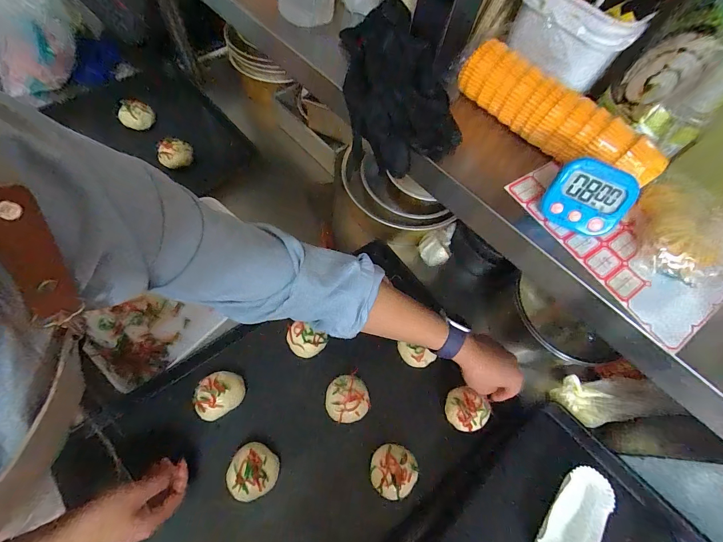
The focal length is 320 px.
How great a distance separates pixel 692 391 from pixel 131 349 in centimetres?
84.8

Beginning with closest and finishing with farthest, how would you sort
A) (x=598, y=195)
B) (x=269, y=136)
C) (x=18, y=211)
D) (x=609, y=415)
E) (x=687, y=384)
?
(x=18, y=211) < (x=598, y=195) < (x=687, y=384) < (x=609, y=415) < (x=269, y=136)

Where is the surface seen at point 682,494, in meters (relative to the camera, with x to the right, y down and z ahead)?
(0.444, 0.310, 0.447)

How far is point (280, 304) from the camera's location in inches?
12.27

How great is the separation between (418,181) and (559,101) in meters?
0.277

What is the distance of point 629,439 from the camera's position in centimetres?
50.7

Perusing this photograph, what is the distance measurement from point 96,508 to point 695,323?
0.623 m

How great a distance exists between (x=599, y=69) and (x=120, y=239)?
1.581ft

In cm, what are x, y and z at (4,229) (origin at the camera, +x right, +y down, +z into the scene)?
(-16.3, -1.9, 14.7)

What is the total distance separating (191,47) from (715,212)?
0.971 metres

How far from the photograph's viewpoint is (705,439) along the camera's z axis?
0.438 meters

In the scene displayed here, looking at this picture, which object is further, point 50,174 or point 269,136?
point 269,136

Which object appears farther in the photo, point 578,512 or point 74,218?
point 578,512

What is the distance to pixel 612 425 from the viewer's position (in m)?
0.528

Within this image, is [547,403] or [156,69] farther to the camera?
[156,69]

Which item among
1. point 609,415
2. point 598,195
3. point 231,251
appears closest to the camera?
point 231,251

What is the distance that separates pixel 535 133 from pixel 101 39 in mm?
1032

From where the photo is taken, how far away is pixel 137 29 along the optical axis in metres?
0.771

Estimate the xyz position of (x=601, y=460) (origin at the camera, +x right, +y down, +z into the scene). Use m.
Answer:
(0.361, 0.286, 0.487)

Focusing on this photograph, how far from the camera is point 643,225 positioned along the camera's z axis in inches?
12.50

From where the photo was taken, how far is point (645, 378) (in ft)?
1.643

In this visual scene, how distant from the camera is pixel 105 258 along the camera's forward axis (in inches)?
7.27

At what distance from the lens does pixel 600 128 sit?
311mm
